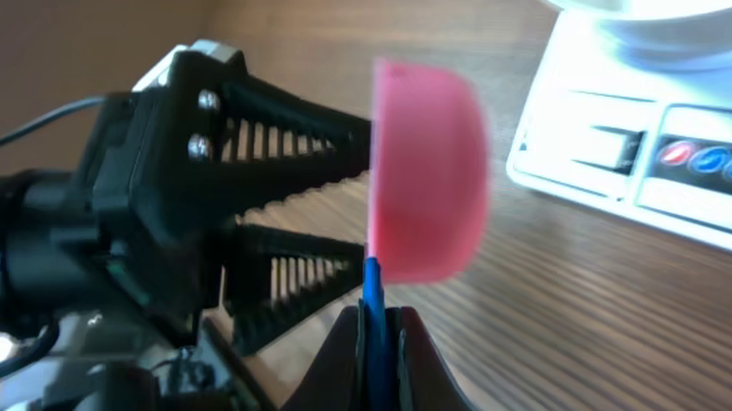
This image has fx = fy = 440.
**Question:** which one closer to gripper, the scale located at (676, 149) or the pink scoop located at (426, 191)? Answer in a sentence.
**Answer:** Of the scale located at (676, 149) and the pink scoop located at (426, 191), the one closer to the gripper's fingertips is the pink scoop.

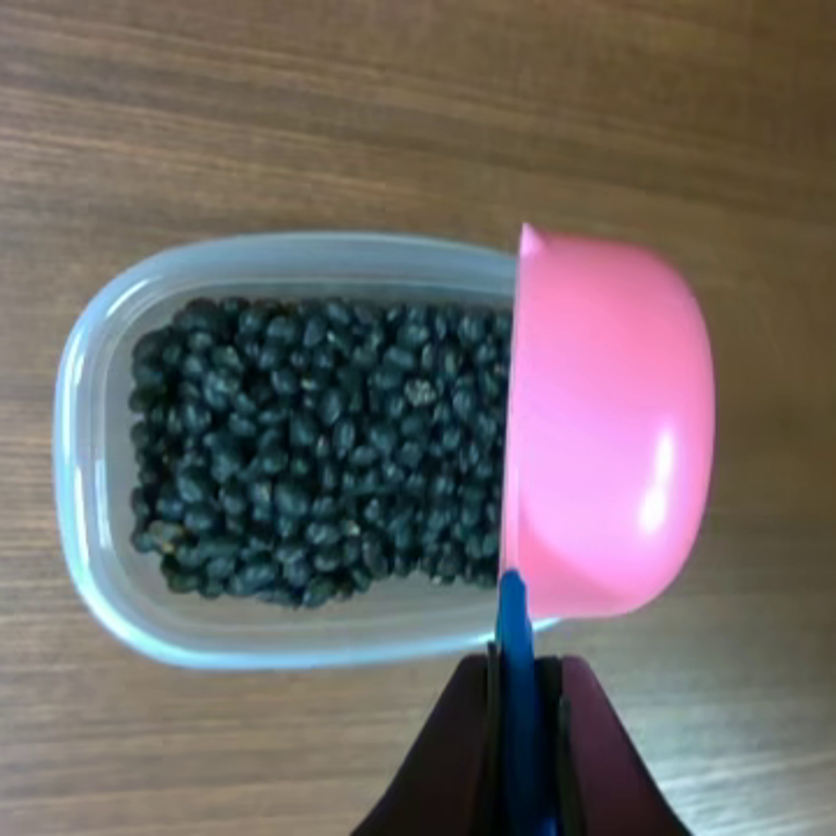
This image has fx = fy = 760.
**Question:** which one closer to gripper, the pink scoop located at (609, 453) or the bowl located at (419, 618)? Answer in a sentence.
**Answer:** Of the pink scoop located at (609, 453) and the bowl located at (419, 618), the one closer to the gripper's fingertips is the pink scoop.

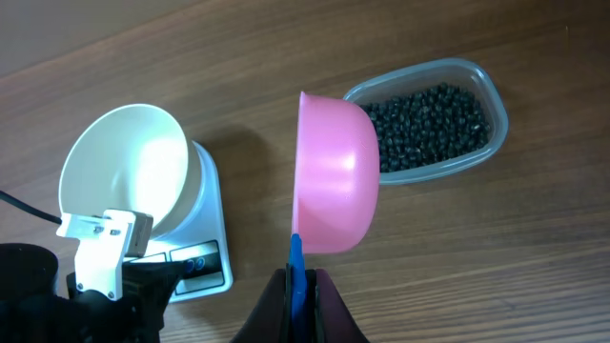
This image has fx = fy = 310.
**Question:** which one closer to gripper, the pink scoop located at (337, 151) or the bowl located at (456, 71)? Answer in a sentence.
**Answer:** Of the pink scoop located at (337, 151) and the bowl located at (456, 71), the one closer to the gripper's fingertips is the pink scoop.

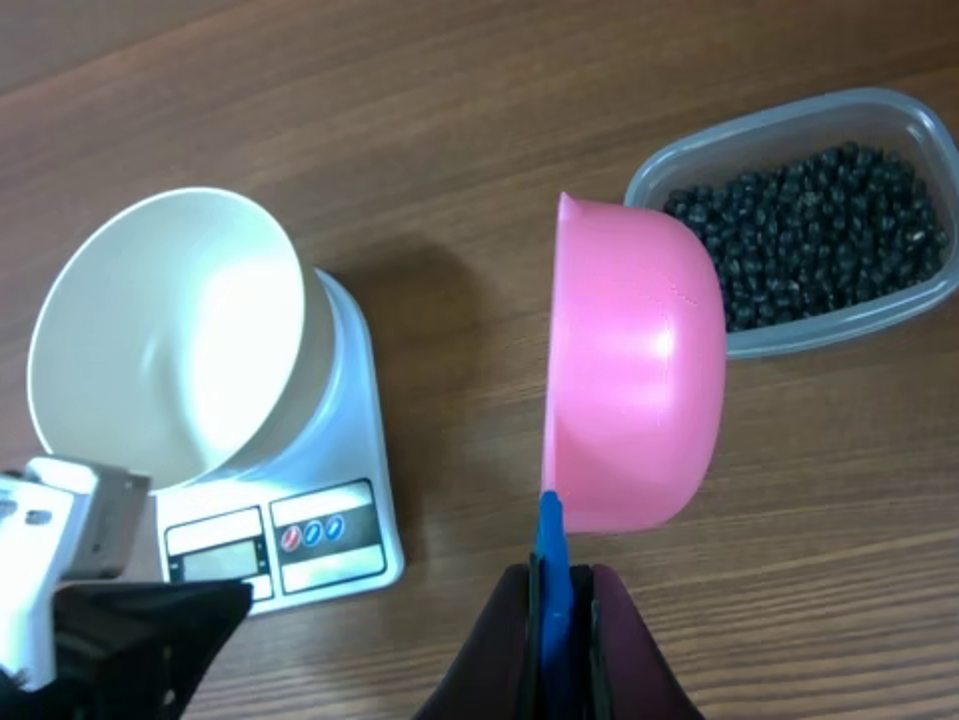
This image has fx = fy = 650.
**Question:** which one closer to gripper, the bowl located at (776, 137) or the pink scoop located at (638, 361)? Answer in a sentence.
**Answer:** Of the bowl located at (776, 137) and the pink scoop located at (638, 361), the one closer to the gripper's fingertips is the pink scoop.

